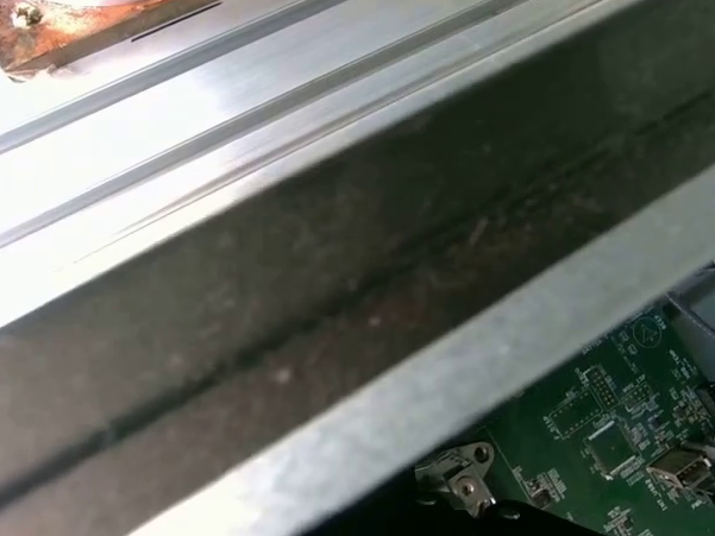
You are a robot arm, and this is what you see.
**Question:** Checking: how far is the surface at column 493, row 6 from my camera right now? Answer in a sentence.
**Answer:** The camera sees the surface at column 493, row 6 at a depth of 228 mm.

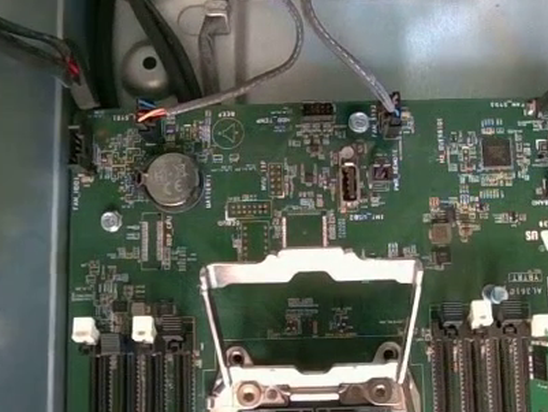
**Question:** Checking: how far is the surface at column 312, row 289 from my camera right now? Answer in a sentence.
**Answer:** The camera sees the surface at column 312, row 289 at a depth of 198 mm.

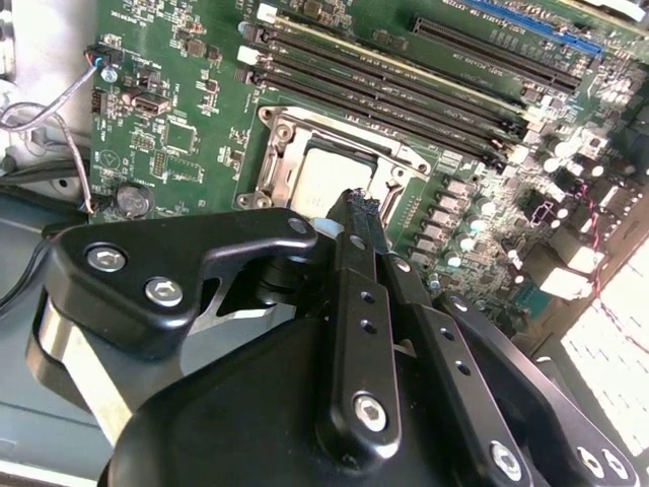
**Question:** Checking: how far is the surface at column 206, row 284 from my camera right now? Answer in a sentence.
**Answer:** The camera sees the surface at column 206, row 284 at a depth of 97 mm.

